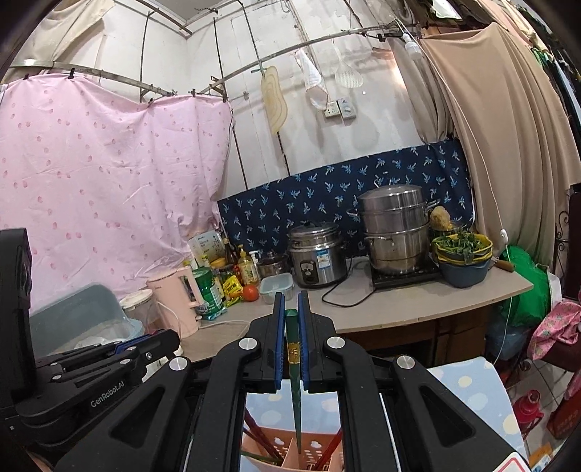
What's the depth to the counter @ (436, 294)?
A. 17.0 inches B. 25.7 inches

B

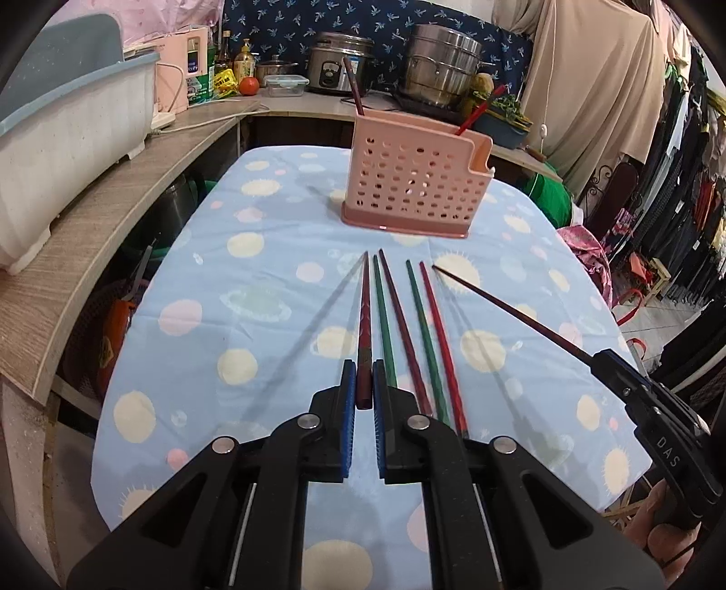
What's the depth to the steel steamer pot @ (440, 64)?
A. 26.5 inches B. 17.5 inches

A

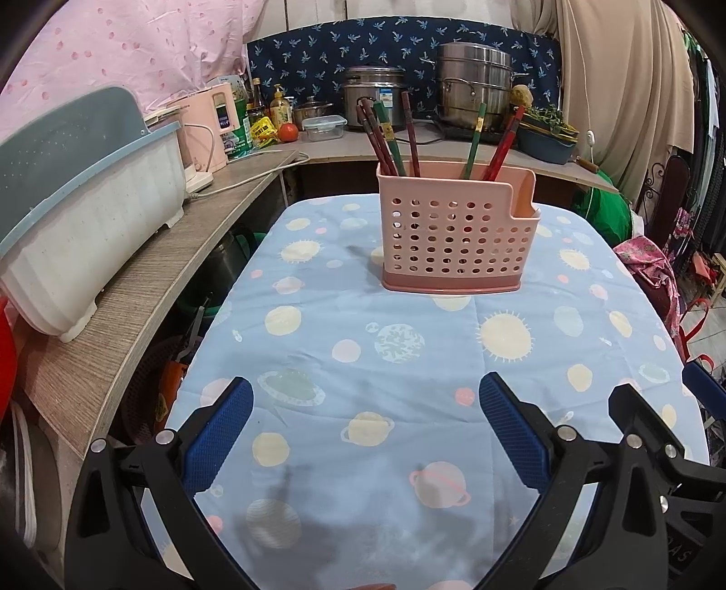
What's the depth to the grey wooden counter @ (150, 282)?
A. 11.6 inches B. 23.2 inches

A

